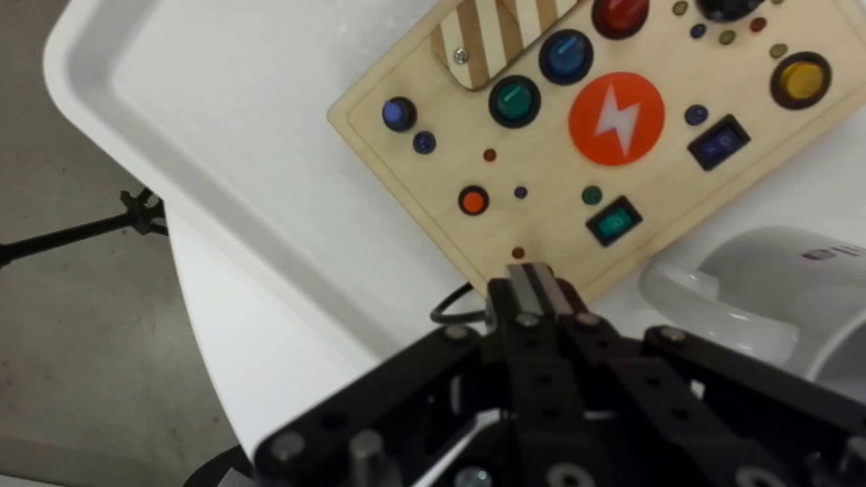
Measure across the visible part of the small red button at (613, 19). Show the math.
Real size: about 2.0 cm
Endpoints: (594, 19), (645, 19)
Apparent size = 645 - 594 = 51 px
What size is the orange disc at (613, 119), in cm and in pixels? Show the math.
Real size: about 3.8 cm
Endpoints: (569, 119), (664, 119)
Apparent size = 664 - 569 = 95 px
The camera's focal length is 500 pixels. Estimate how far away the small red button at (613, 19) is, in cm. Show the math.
Distance = focal length * real size / apparent size = 500 * 2.0 / 51 = 19.6 cm
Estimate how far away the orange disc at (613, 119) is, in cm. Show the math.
Distance = focal length * real size / apparent size = 500 * 3.8 / 95 = 20.0 cm
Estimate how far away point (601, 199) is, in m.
0.22
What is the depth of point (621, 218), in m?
0.22
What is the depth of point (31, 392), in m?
1.26
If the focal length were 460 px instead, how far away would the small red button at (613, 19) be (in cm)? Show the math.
Distance = focal length * real size / apparent size = 460 * 2.0 / 51 = 18.0 cm
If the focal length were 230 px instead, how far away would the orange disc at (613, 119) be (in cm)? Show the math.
Distance = focal length * real size / apparent size = 230 * 3.8 / 95 = 9.2 cm
